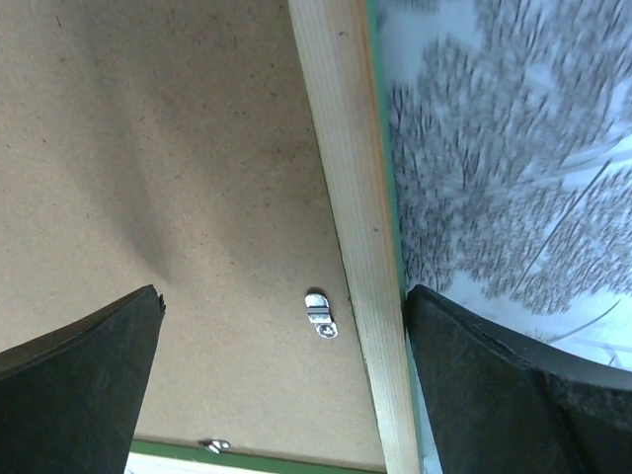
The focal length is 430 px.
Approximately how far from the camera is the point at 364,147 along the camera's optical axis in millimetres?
115

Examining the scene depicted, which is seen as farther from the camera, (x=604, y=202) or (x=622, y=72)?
(x=604, y=202)

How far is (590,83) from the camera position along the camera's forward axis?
0.109m

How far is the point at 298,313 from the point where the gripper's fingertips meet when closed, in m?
0.021

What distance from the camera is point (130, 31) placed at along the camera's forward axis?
11.1cm

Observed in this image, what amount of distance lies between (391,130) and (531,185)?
1.71 inches

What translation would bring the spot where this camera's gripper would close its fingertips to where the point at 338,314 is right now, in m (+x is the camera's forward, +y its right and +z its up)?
(0.014, 0.020, -0.009)

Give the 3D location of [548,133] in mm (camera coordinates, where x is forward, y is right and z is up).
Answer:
(118, 62, 27)

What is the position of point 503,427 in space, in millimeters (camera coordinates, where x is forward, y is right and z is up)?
(84, 36, -37)

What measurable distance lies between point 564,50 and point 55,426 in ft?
0.454

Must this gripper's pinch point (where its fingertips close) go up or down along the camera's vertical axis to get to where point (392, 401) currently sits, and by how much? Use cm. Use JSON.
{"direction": "down", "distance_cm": 4.9}

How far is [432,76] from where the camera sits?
11.4cm

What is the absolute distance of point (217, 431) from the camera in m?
0.240

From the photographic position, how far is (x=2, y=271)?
0.186m

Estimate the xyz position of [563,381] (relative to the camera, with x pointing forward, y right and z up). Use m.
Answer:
(0.068, 0.038, -0.022)

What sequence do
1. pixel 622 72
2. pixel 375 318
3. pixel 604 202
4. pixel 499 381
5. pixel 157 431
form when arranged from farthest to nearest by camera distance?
1. pixel 157 431
2. pixel 375 318
3. pixel 604 202
4. pixel 622 72
5. pixel 499 381

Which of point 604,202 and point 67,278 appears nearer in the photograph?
point 604,202

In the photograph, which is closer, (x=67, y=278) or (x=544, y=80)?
(x=544, y=80)

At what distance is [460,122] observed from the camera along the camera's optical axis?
120 mm

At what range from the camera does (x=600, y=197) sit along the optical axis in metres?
0.127

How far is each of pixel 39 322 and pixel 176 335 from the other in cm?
7.9

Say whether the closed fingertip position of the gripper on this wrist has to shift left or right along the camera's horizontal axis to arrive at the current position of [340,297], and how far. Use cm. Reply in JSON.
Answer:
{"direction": "right", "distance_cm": 2.1}

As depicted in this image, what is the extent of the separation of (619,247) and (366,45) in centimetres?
9.9

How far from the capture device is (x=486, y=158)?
0.125 metres

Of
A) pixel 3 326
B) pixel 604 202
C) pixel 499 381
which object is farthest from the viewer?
pixel 3 326

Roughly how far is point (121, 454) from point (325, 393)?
0.341 feet

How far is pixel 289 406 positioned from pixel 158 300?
0.100 m
